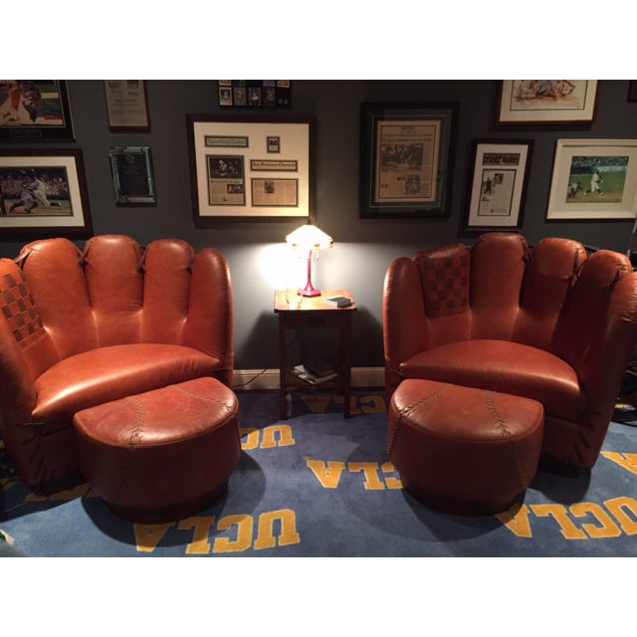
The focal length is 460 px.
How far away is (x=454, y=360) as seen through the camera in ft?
8.16

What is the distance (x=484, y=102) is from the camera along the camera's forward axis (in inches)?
115

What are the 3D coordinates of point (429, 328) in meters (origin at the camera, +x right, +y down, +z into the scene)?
(0.66, 0.06, 2.74)

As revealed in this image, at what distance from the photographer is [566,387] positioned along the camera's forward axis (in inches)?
88.2

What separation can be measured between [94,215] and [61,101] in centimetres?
69

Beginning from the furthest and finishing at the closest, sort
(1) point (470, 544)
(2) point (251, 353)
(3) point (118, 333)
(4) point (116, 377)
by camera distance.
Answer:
(2) point (251, 353) > (3) point (118, 333) > (4) point (116, 377) > (1) point (470, 544)

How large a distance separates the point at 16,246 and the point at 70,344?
1008mm

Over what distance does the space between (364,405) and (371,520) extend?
1.09 metres

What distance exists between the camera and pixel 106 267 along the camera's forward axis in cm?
267

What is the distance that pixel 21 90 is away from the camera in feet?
9.07

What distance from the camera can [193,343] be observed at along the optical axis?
2619 millimetres

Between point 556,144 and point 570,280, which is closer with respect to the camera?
point 570,280

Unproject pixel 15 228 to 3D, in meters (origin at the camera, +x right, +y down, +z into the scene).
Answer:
(-1.97, -0.59, 3.00)

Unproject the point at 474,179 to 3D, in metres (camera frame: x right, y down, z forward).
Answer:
(1.03, -0.92, 3.05)

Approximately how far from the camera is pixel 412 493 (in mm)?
2217

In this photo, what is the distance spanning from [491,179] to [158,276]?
2217mm

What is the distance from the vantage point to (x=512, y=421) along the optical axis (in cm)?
200

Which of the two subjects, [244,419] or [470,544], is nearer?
[470,544]

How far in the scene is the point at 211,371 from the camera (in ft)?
8.35

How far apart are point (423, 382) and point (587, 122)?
82.7 inches

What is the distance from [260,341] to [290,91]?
64.6 inches

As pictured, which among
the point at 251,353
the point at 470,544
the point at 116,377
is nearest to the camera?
the point at 470,544

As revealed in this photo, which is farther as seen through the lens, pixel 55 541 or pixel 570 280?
pixel 570 280
